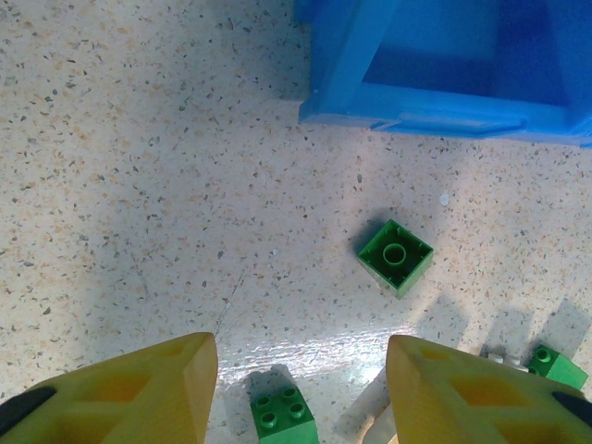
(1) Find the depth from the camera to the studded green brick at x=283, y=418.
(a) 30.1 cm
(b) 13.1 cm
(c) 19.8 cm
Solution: c
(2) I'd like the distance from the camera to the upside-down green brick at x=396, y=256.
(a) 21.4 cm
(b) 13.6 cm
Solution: a
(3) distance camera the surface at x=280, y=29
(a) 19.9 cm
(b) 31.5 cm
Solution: a
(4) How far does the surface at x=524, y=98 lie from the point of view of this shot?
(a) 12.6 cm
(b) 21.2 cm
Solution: b
